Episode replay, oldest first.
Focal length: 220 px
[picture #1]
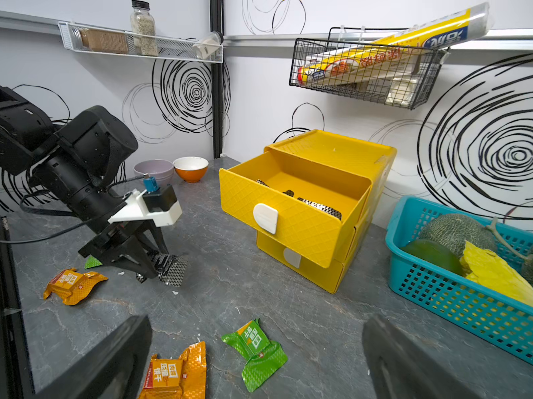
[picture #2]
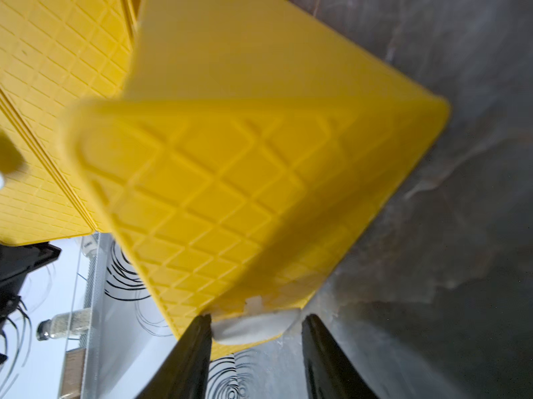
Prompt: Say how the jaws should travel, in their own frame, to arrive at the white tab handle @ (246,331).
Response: Left 0.005 m, down 0.004 m, forward 0.000 m.

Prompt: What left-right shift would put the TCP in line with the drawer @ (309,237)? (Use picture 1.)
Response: Right 0.062 m.

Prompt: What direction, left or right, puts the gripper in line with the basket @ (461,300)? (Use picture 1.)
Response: Right.

